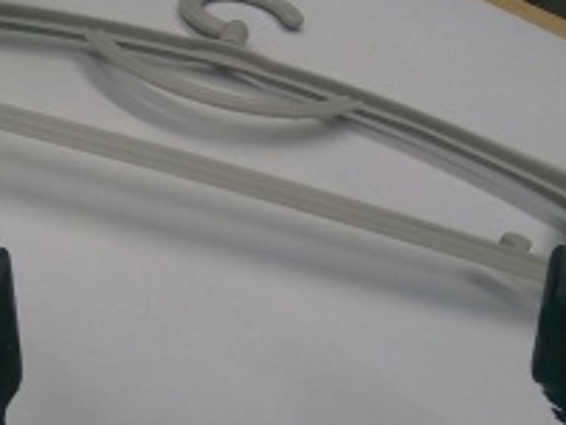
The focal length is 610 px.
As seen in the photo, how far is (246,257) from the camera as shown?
0.202 m

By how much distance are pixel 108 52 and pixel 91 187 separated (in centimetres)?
8.0

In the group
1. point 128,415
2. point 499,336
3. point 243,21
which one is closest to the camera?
point 128,415

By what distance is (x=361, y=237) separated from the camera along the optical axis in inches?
8.87

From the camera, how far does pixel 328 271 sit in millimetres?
208

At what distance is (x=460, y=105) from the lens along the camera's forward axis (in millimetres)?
315

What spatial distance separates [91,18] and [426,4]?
22.4 cm

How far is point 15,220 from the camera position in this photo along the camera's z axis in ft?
0.608

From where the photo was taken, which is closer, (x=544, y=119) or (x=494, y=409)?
(x=494, y=409)

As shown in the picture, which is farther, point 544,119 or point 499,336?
point 544,119

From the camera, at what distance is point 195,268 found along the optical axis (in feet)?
0.632

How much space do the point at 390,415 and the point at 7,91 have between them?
0.181 meters

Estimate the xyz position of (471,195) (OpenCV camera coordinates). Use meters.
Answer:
(0.077, -0.007, 0.262)

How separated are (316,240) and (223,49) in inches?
4.50

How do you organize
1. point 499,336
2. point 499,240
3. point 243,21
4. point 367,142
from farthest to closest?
point 243,21
point 367,142
point 499,240
point 499,336

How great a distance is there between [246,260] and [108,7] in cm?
16.8

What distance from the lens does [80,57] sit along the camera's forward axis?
10.22 inches

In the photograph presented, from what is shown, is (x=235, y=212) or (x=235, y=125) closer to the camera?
(x=235, y=212)

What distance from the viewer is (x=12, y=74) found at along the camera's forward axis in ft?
0.783

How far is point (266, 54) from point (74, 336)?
0.605 ft

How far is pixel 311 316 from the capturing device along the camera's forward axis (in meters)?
0.192

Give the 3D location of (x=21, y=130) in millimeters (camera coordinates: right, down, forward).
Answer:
(-93, -29, 210)

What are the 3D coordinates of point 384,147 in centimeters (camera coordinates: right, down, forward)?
(4.3, -2.8, 27.1)
